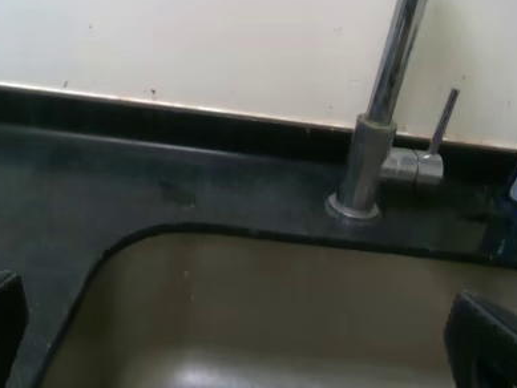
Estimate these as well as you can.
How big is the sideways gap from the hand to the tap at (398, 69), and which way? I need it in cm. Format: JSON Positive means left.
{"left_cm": -13.3}
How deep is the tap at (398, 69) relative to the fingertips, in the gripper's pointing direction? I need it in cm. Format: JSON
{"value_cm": 29.1}
